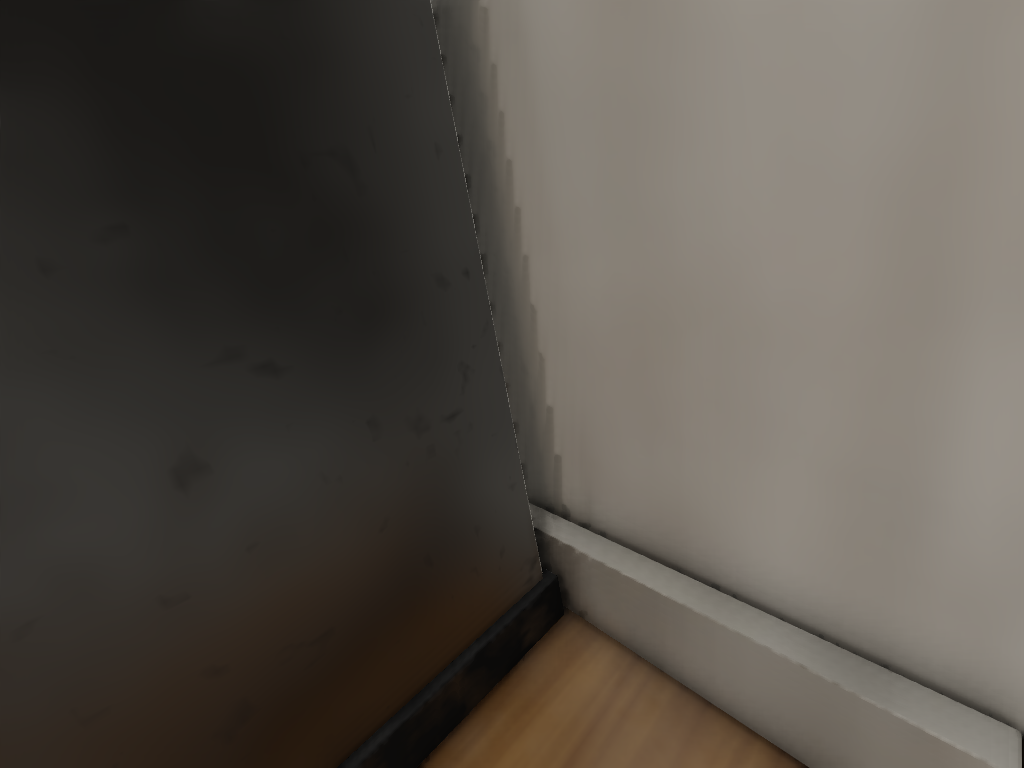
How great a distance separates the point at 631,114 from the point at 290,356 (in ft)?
0.802

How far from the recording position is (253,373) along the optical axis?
231mm

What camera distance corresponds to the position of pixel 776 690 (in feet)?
0.936

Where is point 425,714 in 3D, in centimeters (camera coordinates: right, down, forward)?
(-6.6, 25.3, 32.9)

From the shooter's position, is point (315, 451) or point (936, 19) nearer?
point (936, 19)

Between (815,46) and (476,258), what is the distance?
21.4cm

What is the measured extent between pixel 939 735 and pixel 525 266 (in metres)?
0.377

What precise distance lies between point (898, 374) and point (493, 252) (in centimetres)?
29.3

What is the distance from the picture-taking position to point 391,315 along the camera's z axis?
28.0cm

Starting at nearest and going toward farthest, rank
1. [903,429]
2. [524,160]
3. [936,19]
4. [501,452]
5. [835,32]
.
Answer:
[936,19] < [835,32] < [903,429] < [524,160] < [501,452]

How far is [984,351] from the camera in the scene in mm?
184

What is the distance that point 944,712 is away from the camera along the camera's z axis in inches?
9.05

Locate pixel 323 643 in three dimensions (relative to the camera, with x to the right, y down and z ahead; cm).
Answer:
(-12.1, 16.7, 27.7)

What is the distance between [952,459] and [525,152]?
12.29 inches

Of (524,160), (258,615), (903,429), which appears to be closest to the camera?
(903,429)

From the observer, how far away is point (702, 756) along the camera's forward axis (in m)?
0.305

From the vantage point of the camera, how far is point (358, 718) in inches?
11.86

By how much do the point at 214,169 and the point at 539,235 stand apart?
212 mm

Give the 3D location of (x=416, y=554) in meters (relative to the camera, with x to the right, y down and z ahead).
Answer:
(-0.070, 0.126, 0.317)

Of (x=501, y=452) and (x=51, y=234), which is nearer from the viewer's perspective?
(x=51, y=234)

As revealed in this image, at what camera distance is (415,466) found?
1.006ft

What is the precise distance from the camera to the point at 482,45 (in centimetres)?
31.6

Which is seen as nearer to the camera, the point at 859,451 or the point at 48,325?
the point at 48,325
